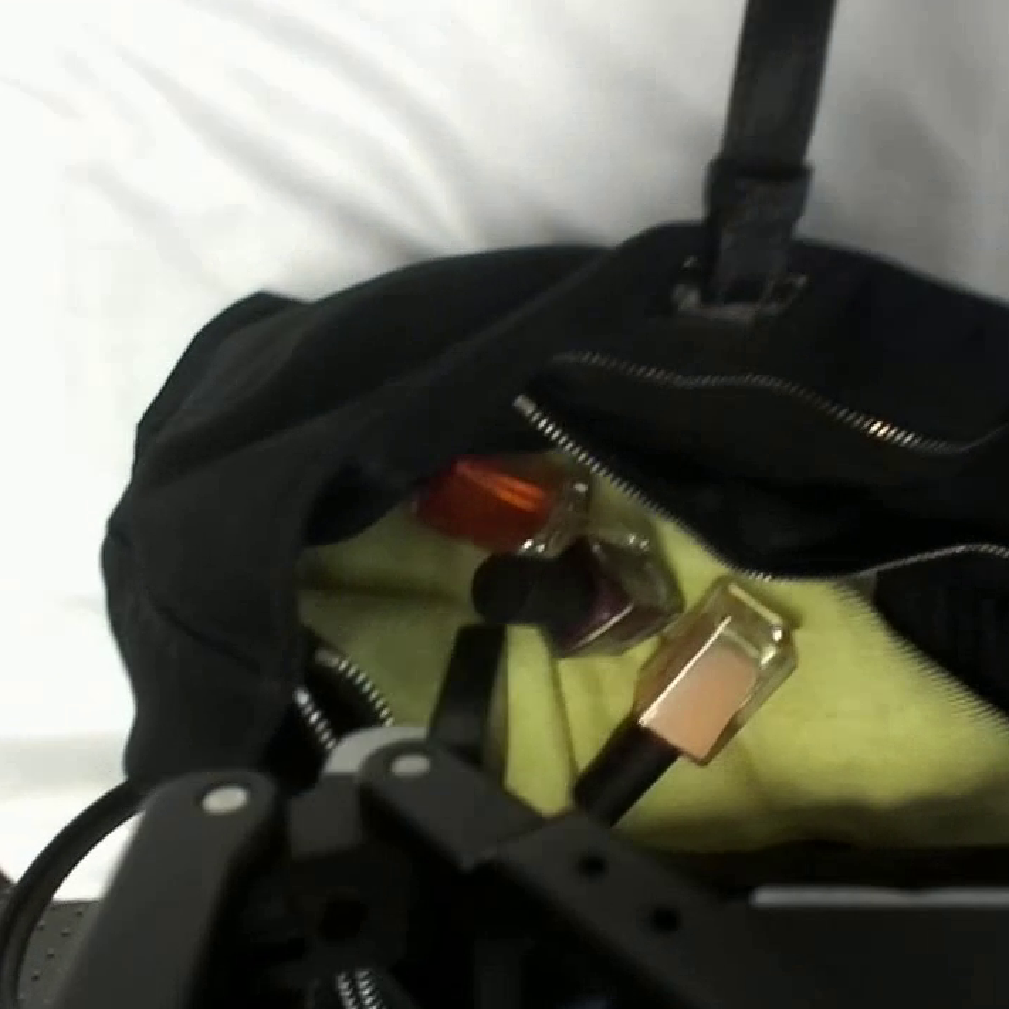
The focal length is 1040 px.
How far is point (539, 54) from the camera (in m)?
0.28
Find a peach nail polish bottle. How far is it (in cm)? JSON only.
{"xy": [711, 688], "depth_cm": 29.3}
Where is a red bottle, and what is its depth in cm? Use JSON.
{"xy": [490, 498], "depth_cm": 28.1}
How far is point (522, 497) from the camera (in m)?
0.28
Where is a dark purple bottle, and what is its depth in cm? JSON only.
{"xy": [620, 589], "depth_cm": 27.3}
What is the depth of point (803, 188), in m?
0.18
